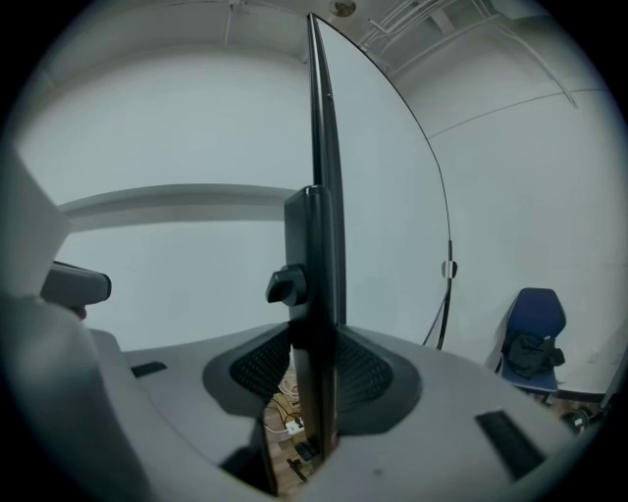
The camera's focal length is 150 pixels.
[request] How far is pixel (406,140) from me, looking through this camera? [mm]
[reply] 1160 mm
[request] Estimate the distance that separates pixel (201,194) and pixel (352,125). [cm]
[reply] 132.4 cm
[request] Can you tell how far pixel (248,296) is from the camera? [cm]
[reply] 84.0 cm
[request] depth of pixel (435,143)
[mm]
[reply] 950 mm
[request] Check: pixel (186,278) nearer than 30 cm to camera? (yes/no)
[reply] no
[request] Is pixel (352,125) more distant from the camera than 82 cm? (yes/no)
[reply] yes
